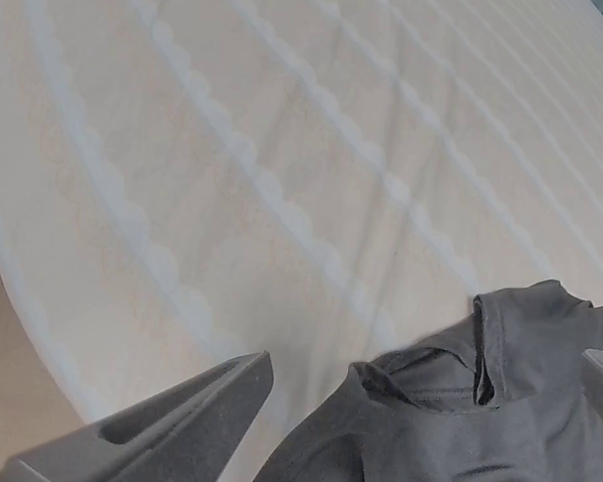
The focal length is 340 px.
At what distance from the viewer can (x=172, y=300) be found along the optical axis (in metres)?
0.184

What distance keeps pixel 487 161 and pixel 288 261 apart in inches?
7.91

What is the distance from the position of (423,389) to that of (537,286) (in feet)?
0.426

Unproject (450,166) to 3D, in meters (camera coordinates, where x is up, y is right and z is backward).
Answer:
(0.061, 0.120, -0.252)

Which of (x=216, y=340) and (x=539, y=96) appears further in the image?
(x=539, y=96)

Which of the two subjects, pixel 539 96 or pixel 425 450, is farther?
pixel 539 96

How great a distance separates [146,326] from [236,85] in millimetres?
160

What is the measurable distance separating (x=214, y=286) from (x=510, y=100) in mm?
348

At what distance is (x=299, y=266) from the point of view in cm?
20.4

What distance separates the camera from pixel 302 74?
243 mm

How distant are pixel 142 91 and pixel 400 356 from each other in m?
0.228

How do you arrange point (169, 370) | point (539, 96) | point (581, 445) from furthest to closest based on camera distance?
1. point (539, 96)
2. point (581, 445)
3. point (169, 370)

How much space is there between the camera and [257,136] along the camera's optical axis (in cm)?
22.0

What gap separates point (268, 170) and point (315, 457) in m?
0.163

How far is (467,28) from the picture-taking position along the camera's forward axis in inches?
12.84

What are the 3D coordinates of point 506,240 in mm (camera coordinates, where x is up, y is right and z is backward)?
(-3, 167, -243)

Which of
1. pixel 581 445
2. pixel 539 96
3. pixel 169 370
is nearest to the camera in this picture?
pixel 169 370

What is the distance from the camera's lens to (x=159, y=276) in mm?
185

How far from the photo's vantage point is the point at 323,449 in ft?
0.525

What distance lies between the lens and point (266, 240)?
0.670ft

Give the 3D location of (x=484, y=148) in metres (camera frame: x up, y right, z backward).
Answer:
(0.085, 0.165, -0.268)

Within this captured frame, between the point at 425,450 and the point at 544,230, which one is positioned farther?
the point at 544,230

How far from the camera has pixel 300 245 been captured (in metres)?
0.207
